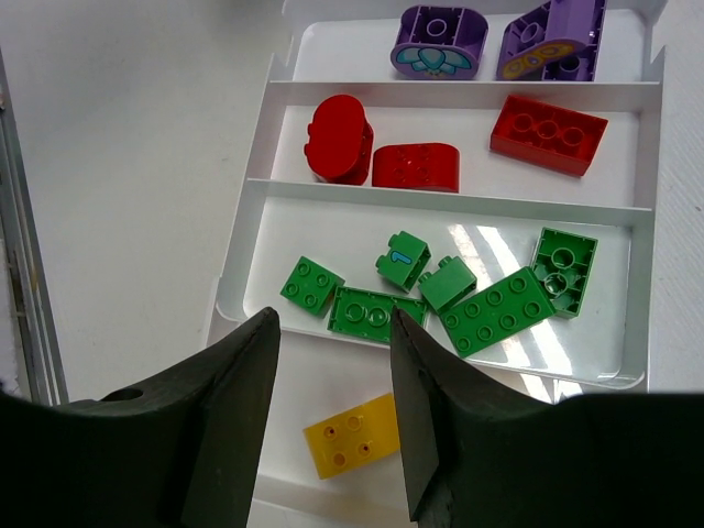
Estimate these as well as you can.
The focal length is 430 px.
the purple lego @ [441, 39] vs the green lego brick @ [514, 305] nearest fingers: green lego brick
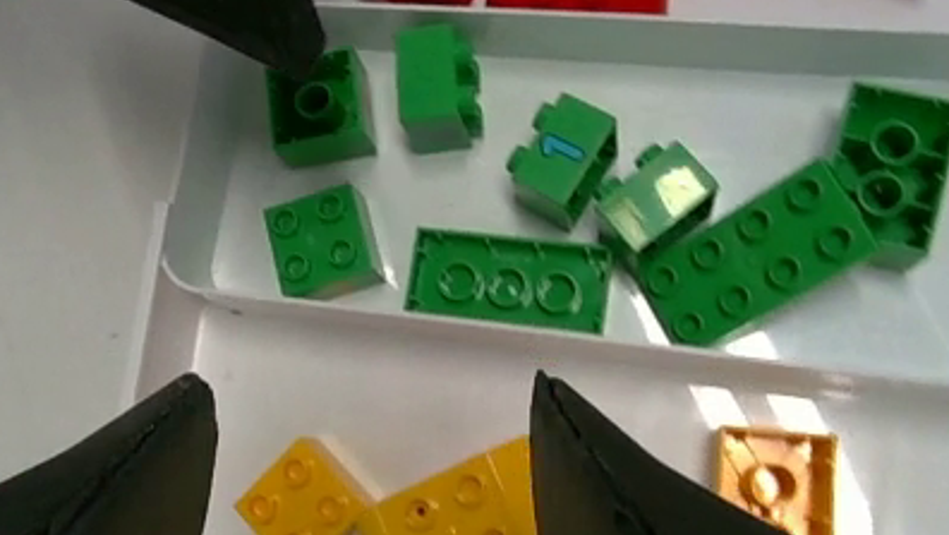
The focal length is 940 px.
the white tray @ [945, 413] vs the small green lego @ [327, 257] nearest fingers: small green lego
